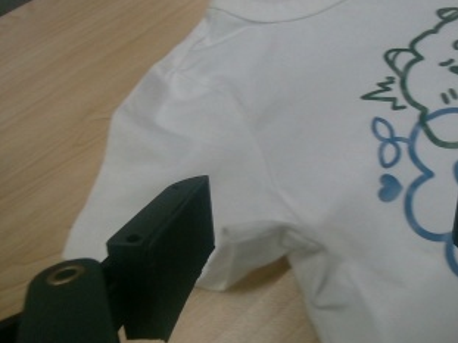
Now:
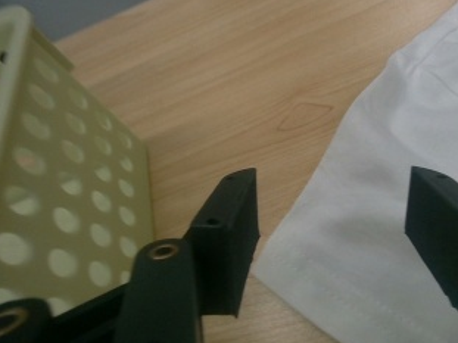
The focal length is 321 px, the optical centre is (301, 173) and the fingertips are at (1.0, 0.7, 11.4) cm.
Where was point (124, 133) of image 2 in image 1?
out of view
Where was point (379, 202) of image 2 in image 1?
[154, 175]
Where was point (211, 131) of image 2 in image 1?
[14, 163]
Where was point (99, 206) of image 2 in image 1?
out of view
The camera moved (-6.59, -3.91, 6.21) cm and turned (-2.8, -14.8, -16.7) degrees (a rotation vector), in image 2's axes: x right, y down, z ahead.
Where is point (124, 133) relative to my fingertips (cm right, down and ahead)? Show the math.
Match in image 1: out of view, so can't triangulate
Estimated depth ≈ 16.4 cm
Right of the camera = (x − centre x) × depth / focal length = (124 − 301) × 16.4 / 321 = -9.0 cm
Down from the camera = (y − centre y) × depth / focal length = (133 − 173) × 16.4 / 321 = -2.0 cm
Offset = (right, down, depth) − fingertips = (-9.0, -2.0, 16.4) − (1.0, 0.7, 11.4) = (-10.0, -2.7, 5.0) cm
Would closing now pinch that exact spot? no
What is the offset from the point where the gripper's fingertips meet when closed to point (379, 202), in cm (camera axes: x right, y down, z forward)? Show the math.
Match in image 1: (154, 175)
Lens distortion: small
Without the rotation = (154, 175) rotated by (2.8, 14.8, 16.7) degrees = (251, 132)
Disparity in x = 251 − 379 = -128 px
Pixels from centre = 251 − 301 = -50 px
Depth = (focal length × move right − pixels from centre × move ahead) / disparity = (321 × (-6.59) − (-50) × 6.21) / (-128) = (-2115.39 − (-310.5)) / (-128) = -1804.89 / (-128) = 14.1 cm
Right of the camera = (x − centre x) × depth / focal length = (379 − 301) × 14.1 / 321 = 3.4 cm
Down from the camera = (y − centre y) × depth / focal length = (202 − 173) × 14.1 / 321 = 1.3 cm
Offset = (right, down, depth) − fingertips = (3.4, 1.3, 14.1) − (1.0, 0.7, 11.4) = (2.4, 0.6, 2.7) cm
Would closing now pinch that exact spot? no
